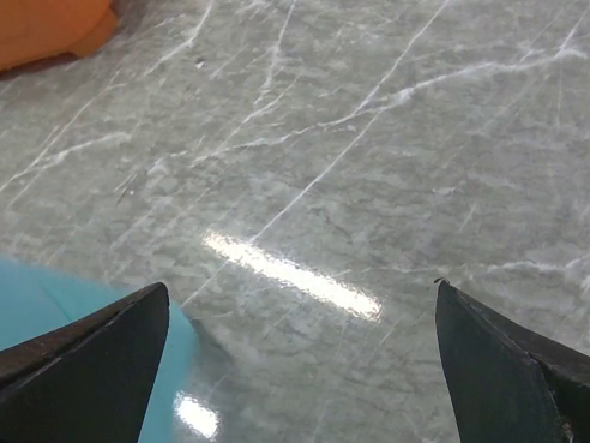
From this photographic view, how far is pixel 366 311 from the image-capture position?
0.359 metres

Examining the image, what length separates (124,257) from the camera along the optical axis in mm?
457

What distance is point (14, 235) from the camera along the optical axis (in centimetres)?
51.8

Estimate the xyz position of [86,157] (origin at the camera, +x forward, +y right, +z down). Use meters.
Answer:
(0.527, -0.227, -0.069)

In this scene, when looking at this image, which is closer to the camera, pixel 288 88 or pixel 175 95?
pixel 288 88

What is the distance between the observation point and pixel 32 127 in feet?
1.896

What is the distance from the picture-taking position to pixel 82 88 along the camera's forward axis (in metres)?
0.576

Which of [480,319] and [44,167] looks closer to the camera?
[480,319]

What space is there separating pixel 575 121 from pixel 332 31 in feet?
0.803

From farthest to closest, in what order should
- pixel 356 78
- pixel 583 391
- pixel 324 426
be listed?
1. pixel 356 78
2. pixel 324 426
3. pixel 583 391

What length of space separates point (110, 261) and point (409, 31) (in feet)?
1.183

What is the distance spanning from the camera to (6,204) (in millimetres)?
542

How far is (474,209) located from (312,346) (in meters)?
0.165

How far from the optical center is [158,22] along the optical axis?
576mm

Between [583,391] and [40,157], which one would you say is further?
[40,157]

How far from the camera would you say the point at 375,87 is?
0.437m

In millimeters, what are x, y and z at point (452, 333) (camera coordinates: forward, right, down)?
(128, 44, 31)

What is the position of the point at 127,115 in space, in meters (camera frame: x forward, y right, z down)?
(0.532, -0.184, -0.116)

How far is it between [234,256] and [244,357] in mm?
88

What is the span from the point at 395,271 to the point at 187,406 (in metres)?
0.198

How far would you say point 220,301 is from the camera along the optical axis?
0.404m

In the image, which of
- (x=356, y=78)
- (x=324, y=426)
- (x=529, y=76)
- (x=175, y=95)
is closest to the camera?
(x=324, y=426)

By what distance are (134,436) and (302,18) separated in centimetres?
46.6
